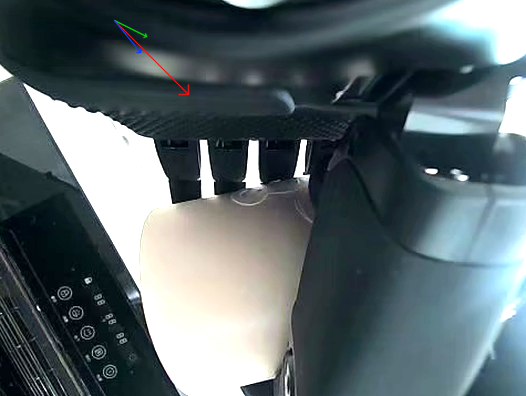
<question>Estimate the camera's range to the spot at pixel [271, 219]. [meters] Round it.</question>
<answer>0.10 metres.</answer>
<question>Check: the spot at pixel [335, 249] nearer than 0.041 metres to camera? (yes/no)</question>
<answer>No.</answer>
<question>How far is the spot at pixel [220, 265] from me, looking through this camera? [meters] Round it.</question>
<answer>0.09 metres.</answer>
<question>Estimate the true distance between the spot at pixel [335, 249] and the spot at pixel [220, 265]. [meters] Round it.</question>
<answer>0.04 metres.</answer>
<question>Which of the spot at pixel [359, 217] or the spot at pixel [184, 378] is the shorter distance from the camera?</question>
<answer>The spot at pixel [359, 217].</answer>
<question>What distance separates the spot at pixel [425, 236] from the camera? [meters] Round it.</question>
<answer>0.05 metres.</answer>
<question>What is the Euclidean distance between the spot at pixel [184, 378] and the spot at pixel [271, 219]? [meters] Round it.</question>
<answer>0.05 metres.</answer>
